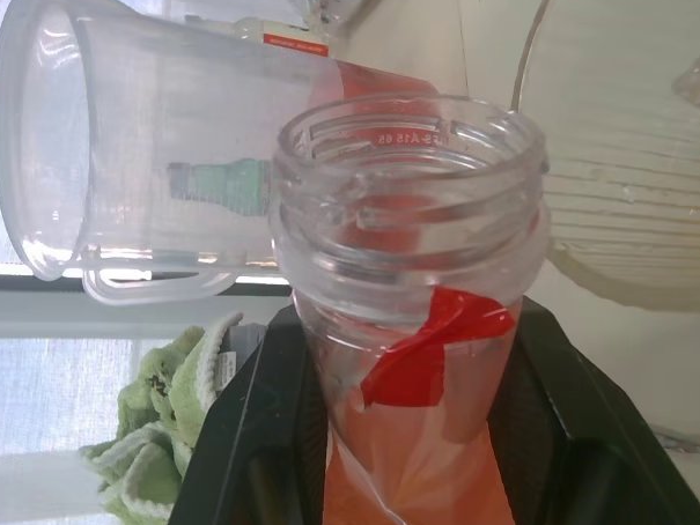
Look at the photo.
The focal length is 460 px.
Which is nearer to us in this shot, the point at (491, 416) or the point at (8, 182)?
The point at (491, 416), I think.
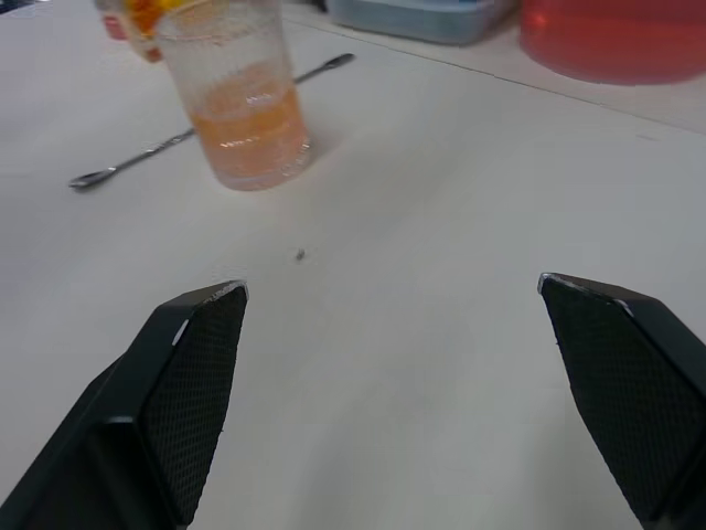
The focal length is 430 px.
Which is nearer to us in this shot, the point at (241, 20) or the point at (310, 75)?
The point at (241, 20), I think.
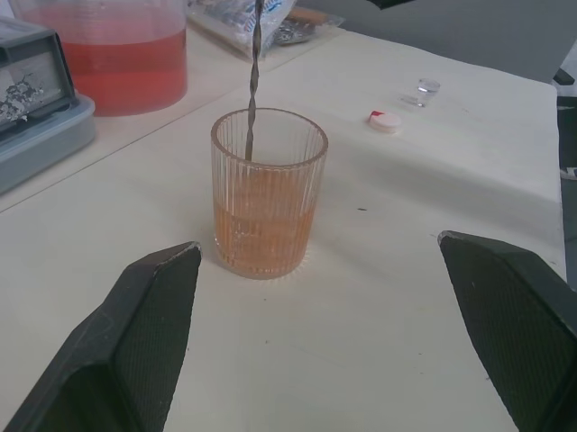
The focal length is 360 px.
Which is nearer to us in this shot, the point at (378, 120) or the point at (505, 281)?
The point at (505, 281), I think.
